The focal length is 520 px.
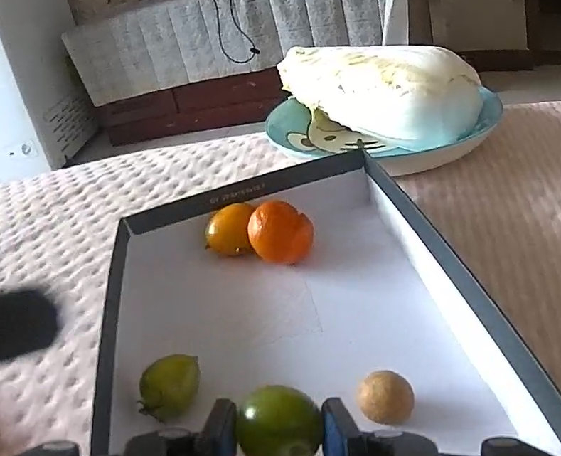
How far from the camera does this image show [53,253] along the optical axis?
414 mm

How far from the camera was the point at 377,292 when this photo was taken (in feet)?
0.953

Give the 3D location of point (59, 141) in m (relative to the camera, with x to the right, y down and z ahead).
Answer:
(-0.835, -0.344, 1.869)

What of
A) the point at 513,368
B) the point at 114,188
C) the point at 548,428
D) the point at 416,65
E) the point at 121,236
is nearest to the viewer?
the point at 548,428

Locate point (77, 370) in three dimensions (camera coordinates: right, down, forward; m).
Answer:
(-0.120, 0.082, 0.288)

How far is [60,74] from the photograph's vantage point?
188.4 cm

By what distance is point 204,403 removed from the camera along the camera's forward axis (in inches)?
9.64

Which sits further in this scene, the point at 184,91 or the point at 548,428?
the point at 184,91

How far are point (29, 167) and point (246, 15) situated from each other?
965 mm

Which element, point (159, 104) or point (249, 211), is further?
point (159, 104)

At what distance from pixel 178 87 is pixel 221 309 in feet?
5.424

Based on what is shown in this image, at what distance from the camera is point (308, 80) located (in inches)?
18.04

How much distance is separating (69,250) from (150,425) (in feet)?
0.745

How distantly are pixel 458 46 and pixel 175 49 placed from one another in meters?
1.090

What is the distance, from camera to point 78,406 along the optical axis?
26.3 cm

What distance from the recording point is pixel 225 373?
25.9 cm

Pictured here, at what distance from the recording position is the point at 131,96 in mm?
1871

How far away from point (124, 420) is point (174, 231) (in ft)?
0.507

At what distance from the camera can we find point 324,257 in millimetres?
325

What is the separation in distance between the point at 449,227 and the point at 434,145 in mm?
87

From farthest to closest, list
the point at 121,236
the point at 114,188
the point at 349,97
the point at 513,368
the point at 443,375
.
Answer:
the point at 114,188, the point at 349,97, the point at 121,236, the point at 443,375, the point at 513,368

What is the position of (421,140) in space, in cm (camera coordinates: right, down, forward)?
(10.6, -6.7, 38.7)

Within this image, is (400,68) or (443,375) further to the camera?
(400,68)
